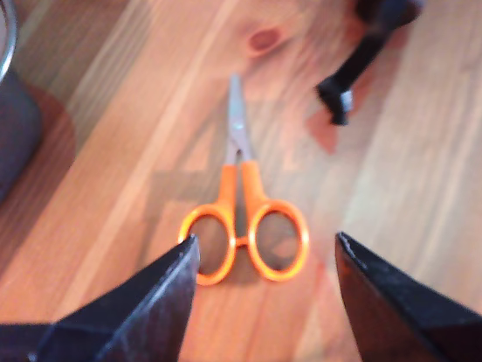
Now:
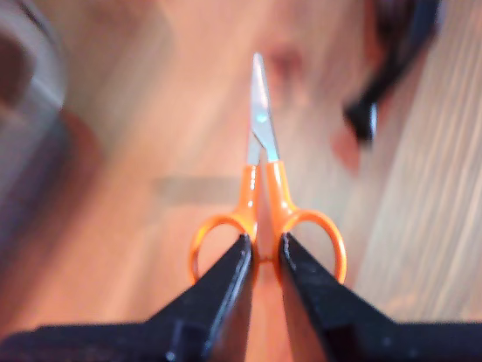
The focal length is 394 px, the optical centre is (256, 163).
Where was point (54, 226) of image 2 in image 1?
[28, 206]
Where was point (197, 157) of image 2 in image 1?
[172, 138]
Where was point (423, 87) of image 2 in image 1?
[404, 65]
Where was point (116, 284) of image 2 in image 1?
[87, 264]
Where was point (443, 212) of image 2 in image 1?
[420, 193]
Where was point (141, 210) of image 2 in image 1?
[114, 190]
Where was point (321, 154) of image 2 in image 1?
[298, 134]
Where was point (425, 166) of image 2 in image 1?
[404, 146]
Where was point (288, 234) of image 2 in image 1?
moved
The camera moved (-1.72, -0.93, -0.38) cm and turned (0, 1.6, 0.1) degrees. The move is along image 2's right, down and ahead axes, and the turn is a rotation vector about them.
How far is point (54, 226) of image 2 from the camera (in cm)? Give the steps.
In image 1: (28, 206)
Lens distortion: small
Corrected for the turn = (28, 206) rotated by (0, -1.6, -0.1) degrees = (13, 207)
Shift in x = 13 - 54 = -41 px
Pixels from centre = 13 - 256 = -243 px
Depth = (focal length · move right - pixels from centre · move ahead) / shift = (394 · (-1.72) - (-243) · (-0.38)) / (-41) = (-677.68 - 92.34) / (-41) = -770.02 / (-41) = 18.8 cm
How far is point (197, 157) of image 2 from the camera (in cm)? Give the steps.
In image 1: (172, 138)
Lens distortion: small
Corrected for the turn = (172, 138) rotated by (0, -1.6, -0.1) degrees = (160, 138)
Shift in x = 160 - 197 = -37 px
Pixels from centre = 160 - 256 = -96 px
Depth = (focal length · move right - pixels from centre · move ahead) / shift = (394 · (-1.72) - (-96) · (-0.38)) / (-37) = (-677.68 - 36.48) / (-37) = -714.16 / (-37) = 19.3 cm
